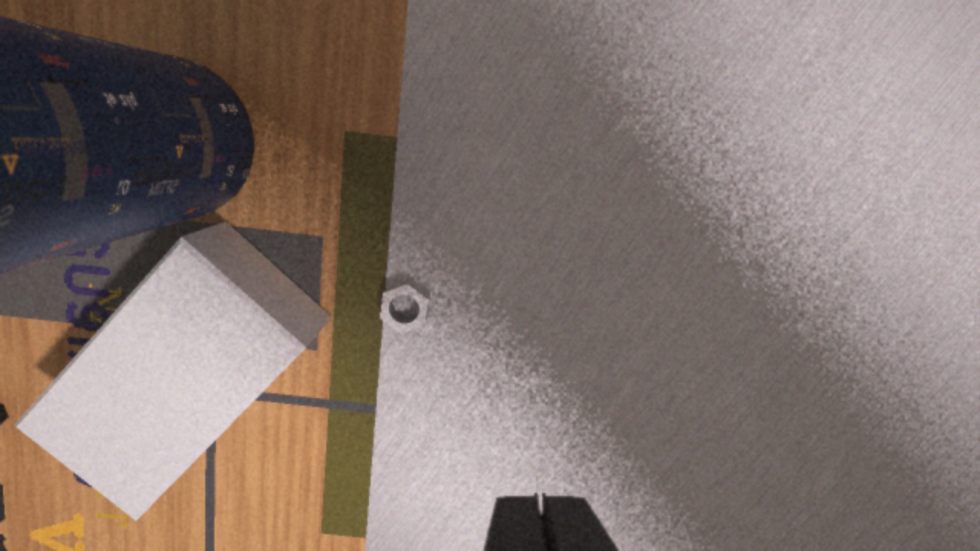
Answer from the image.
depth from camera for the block Approximately 194 mm.
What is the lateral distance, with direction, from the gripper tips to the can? Left: 89 mm.
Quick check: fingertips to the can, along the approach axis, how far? Approximately 33 mm.
